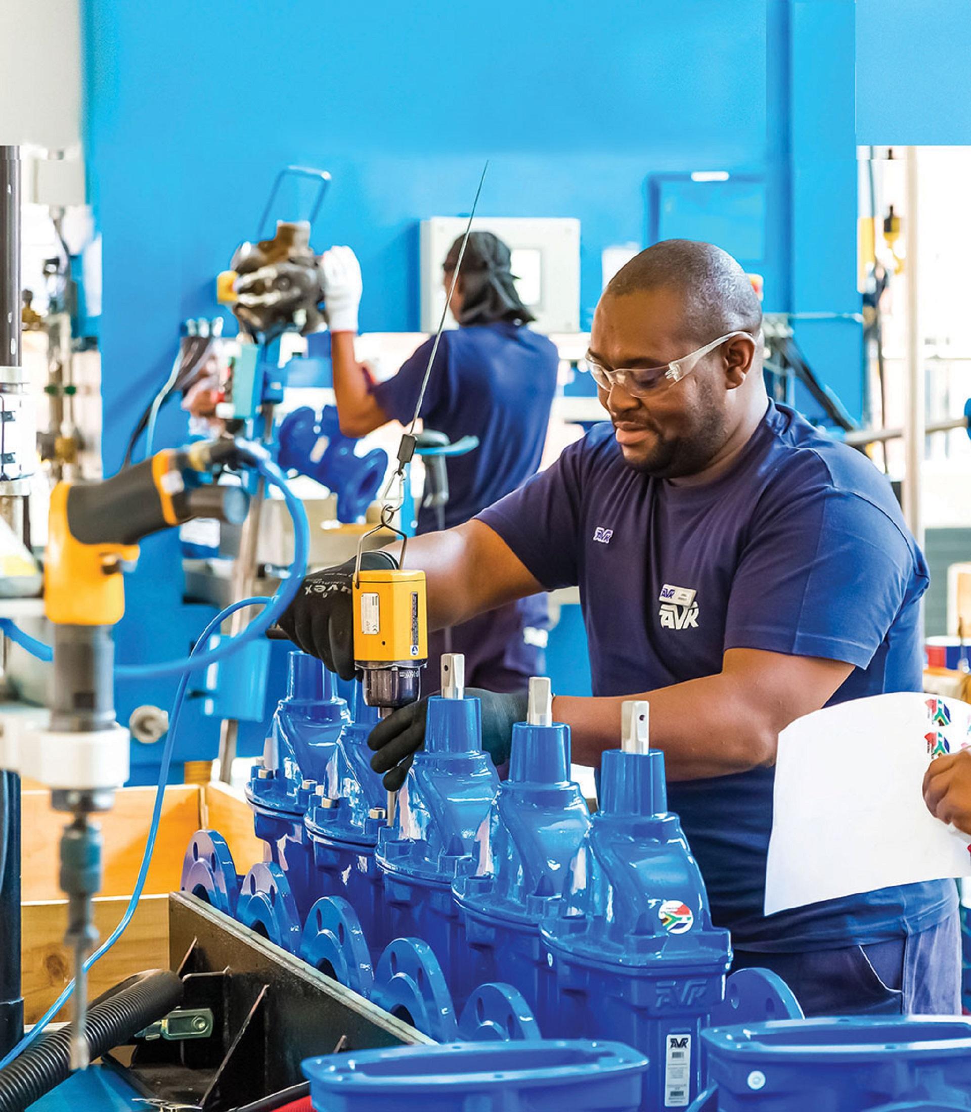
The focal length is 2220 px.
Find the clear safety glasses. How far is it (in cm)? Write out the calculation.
Location: (653, 375)
Edge pixels: (598, 384), (753, 339)
Size in the image = √((753 - 598)² + (384 - 339)²) = 161 px
Real size ≈ 21.8 cm
Depth = focal length × real size / size in the image = 2220 × 21.8 / 161 = 300.6 cm
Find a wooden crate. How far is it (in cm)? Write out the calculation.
Location: (118, 882)
Edge pixels: (23, 966), (225, 786)
Size in the image = √((225 - 23)² + (966 - 786)²) = 271 px
Real size ≈ 45.6 cm
Depth = focal length × real size / size in the image = 2220 × 45.6 / 271 = 373.5 cm
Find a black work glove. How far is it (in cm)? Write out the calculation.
Location: (411, 733)
Edge pixels: (370, 758), (527, 709)
Size in the image = √((527 - 370)² + (758 - 709)²) = 164 px
Real size ≈ 19.1 cm
Depth = focal length × real size / size in the image = 2220 × 19.1 / 164 = 258.5 cm
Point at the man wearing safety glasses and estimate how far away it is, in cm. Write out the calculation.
Location: (707, 613)
Edge pixels: (596, 313), (857, 1008)
Size in the image = √((857 - 596)² + (1008 - 313)²) = 742 px
Real size ≈ 99.0 cm
Depth = focal length × real size / size in the image = 2220 × 99.0 / 742 = 296.2 cm
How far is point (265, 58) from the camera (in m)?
4.611
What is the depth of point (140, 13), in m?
4.488
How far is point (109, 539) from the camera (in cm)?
194.0
